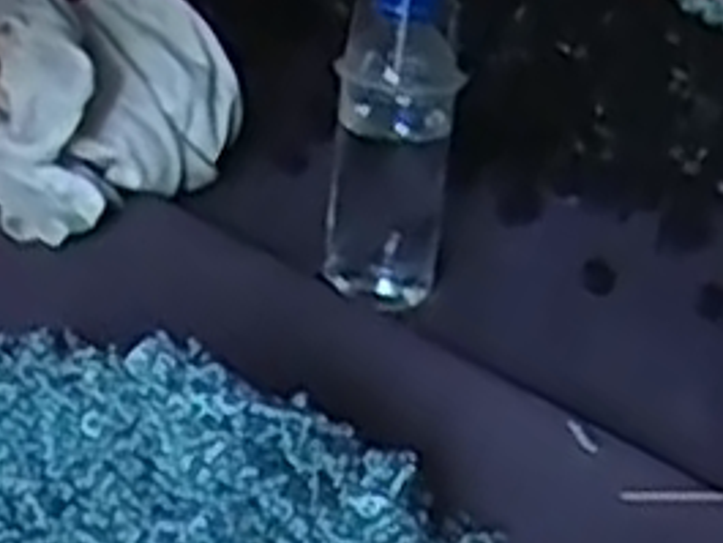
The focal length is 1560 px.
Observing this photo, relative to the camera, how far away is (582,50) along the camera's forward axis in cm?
110.4

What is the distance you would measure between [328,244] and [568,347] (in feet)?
0.47

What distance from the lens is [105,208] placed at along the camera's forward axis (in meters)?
0.83

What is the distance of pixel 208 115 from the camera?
0.89m

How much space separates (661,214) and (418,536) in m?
0.46

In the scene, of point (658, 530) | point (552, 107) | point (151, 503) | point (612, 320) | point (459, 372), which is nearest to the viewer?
point (151, 503)

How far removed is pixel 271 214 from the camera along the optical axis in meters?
0.89

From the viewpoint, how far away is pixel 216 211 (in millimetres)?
881

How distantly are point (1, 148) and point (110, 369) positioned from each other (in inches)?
12.33

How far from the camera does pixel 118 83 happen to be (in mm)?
866

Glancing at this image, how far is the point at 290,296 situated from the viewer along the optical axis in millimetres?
768

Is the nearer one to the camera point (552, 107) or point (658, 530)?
point (658, 530)

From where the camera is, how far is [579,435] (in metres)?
0.69

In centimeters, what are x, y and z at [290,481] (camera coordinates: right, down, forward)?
(-2.4, 7.4, 55.7)

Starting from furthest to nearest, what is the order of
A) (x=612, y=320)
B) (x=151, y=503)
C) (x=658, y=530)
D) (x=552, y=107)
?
(x=552, y=107), (x=612, y=320), (x=658, y=530), (x=151, y=503)

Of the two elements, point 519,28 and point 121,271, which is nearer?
point 121,271

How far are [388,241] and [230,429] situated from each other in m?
0.31

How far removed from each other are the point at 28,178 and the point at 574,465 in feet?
1.09

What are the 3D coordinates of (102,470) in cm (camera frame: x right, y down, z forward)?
(-8.8, 6.8, 55.0)

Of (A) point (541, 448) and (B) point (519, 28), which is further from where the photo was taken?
(B) point (519, 28)

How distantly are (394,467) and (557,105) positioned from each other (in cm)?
53.0

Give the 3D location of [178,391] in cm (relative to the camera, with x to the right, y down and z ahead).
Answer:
(-6.3, 4.2, 55.5)

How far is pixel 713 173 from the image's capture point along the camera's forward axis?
1.01 metres
